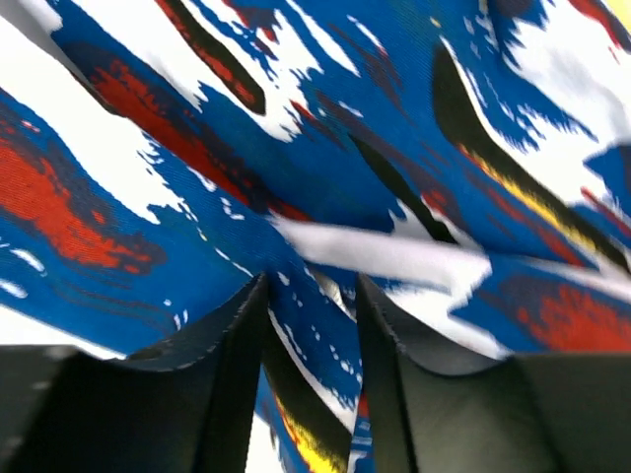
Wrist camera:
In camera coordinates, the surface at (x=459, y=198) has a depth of 15.3 cm.
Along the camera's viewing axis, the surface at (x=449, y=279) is 14.5 cm out.
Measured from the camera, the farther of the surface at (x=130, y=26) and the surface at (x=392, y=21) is the surface at (x=130, y=26).
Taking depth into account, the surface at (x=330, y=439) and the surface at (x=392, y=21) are 16.9 cm apart.
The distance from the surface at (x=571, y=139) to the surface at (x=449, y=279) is 10.5 cm.
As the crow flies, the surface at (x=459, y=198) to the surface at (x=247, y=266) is 8.8 cm.
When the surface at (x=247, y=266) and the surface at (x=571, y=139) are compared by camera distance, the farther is the surface at (x=571, y=139).
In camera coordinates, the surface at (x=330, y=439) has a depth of 16.4 cm.
